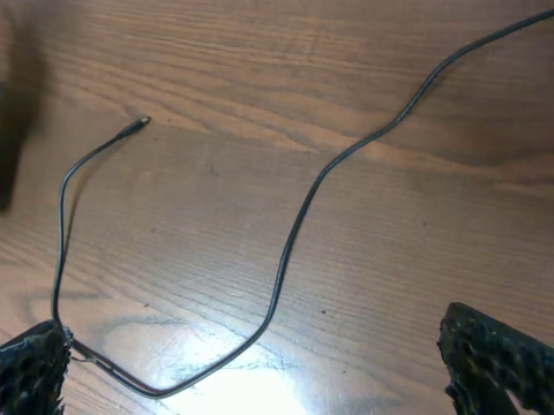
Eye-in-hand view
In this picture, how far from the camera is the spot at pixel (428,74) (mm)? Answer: 329 millimetres
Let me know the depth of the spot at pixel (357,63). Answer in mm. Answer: 341 millimetres
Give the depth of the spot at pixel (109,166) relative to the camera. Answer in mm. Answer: 373 millimetres
